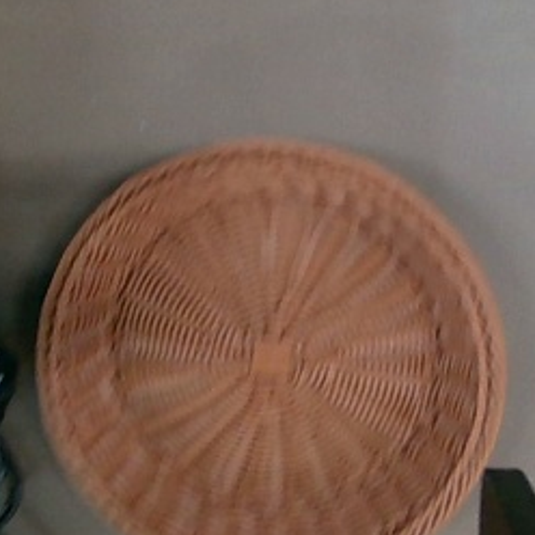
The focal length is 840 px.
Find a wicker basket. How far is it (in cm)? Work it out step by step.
Pixel: (270, 333)
Endpoints: (39, 365), (503, 365)
Apparent size = 503 - 39 = 464 px
Actual size ≈ 28.8 cm
Distance = focal length · actual size / apparent size = 840 · 28.8 / 464 = 52.1 cm
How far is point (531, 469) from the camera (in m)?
0.58
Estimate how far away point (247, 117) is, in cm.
54.9
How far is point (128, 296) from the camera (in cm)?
55.9
